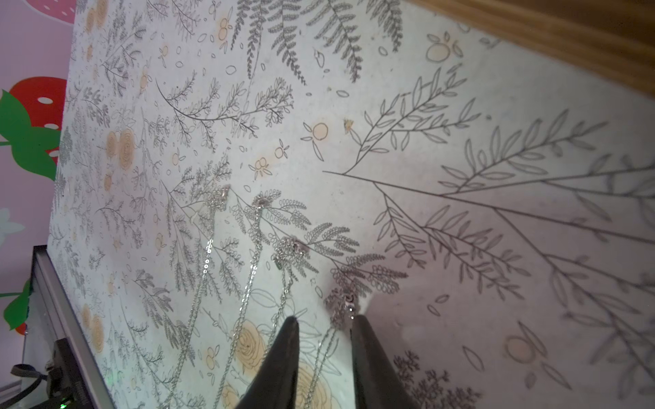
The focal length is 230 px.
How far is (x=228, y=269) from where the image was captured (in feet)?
0.49

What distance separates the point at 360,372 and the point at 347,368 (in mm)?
32

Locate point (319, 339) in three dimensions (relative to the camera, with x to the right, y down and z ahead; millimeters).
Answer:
(-2, 64, 113)

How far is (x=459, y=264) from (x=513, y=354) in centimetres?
3.0

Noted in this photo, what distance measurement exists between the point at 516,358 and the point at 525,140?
66mm

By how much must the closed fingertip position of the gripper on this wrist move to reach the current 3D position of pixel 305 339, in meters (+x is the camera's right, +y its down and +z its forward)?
(-0.009, 0.016, 0.021)

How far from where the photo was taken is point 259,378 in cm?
6.5

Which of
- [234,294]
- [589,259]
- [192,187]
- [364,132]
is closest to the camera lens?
[589,259]

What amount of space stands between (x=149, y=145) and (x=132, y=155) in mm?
37

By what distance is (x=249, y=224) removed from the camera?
13.9 centimetres

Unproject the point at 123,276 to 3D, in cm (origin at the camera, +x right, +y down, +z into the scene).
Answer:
(-20.1, 7.2, 23.1)

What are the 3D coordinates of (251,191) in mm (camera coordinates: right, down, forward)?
(-44, -5, 139)

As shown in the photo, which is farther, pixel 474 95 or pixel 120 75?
pixel 120 75

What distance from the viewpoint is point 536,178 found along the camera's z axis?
7.3cm

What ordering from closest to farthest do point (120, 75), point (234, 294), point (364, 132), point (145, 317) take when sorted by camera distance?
point (364, 132) < point (234, 294) < point (145, 317) < point (120, 75)

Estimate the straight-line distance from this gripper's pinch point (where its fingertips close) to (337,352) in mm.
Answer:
21

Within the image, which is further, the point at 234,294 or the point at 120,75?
the point at 120,75

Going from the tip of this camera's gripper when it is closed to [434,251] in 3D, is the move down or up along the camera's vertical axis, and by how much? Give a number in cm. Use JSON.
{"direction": "up", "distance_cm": 3.2}

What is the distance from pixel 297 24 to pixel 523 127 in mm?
114

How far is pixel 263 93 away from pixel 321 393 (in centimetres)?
15.2

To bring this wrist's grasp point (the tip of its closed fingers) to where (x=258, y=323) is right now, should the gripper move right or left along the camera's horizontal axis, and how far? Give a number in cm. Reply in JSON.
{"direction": "left", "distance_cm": 3.9}

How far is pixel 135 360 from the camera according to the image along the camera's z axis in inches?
8.41

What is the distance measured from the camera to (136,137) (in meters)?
0.22

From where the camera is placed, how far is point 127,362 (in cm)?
22.3

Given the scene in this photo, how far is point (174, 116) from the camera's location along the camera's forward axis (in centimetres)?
18.6

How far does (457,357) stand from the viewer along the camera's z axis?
0.08m

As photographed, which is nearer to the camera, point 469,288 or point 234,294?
point 469,288
